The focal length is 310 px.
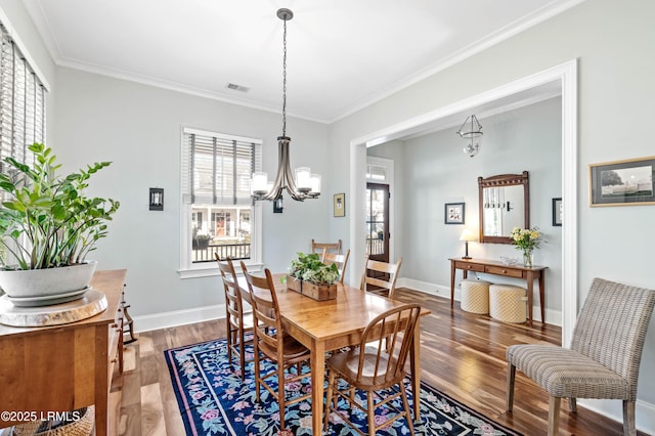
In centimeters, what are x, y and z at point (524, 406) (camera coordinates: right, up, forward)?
(148, -142, 234)

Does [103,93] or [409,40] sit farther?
[103,93]

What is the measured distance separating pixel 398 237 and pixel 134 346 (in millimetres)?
4796

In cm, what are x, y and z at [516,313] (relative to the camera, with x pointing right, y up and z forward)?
(253, -128, 418)

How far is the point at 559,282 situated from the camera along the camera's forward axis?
4.16m

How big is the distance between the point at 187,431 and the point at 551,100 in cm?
541

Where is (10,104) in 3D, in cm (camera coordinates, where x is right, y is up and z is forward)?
(-212, 76, 208)

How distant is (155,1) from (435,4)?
87.5 inches

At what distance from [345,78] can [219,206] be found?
2.39 meters

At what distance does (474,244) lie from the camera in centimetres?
517

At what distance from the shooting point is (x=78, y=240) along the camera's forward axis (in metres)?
1.41

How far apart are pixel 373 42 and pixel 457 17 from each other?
2.51 ft

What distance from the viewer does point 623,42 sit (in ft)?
7.18

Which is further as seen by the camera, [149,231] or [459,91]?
[149,231]

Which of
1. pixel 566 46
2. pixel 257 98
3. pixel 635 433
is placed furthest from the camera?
pixel 257 98

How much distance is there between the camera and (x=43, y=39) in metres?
2.89

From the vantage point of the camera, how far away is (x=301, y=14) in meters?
2.62

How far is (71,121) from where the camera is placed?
344 centimetres

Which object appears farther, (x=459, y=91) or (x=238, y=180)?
(x=238, y=180)

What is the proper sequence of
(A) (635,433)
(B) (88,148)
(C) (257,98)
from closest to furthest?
(A) (635,433), (B) (88,148), (C) (257,98)

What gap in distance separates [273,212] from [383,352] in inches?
113

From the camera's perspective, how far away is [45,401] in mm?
1221

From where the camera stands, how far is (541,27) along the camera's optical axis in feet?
8.55
